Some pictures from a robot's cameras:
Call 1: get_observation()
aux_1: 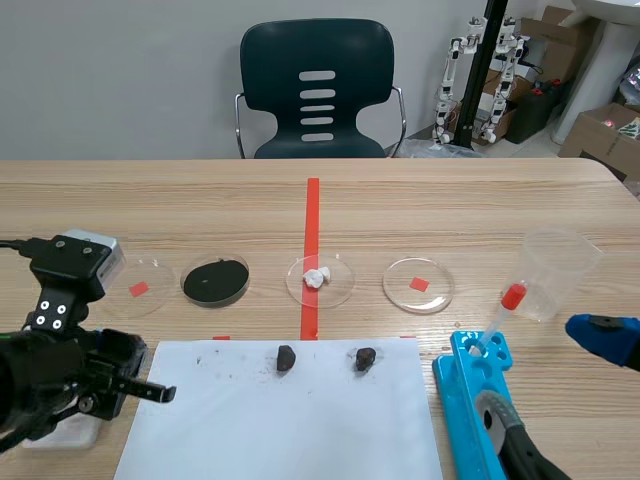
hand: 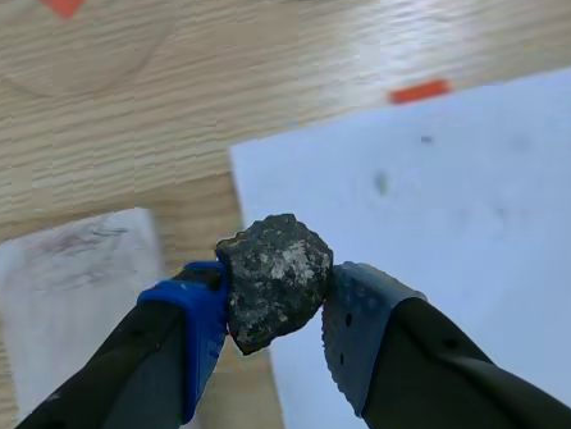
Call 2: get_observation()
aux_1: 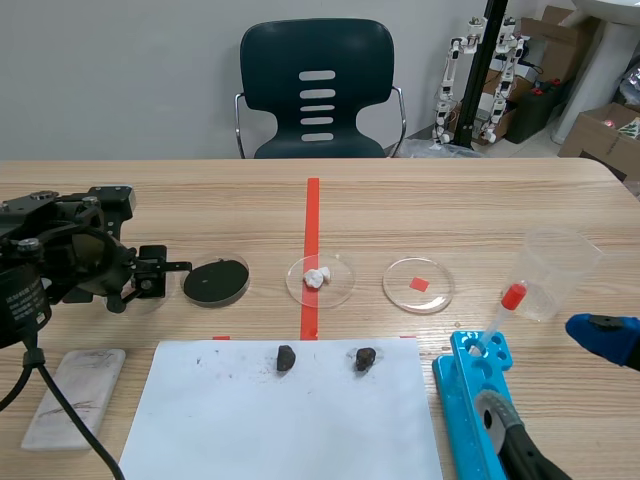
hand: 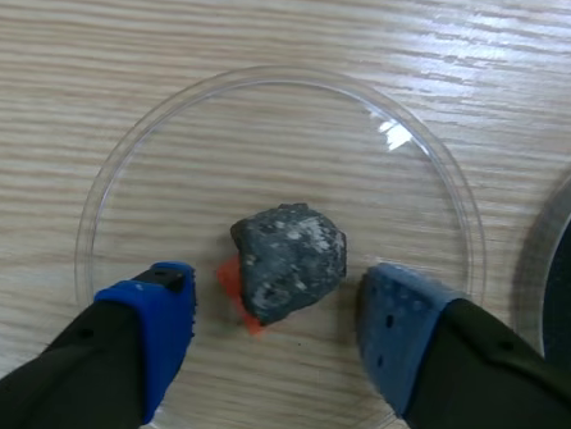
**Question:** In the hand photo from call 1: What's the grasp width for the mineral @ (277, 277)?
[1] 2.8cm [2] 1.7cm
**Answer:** 1

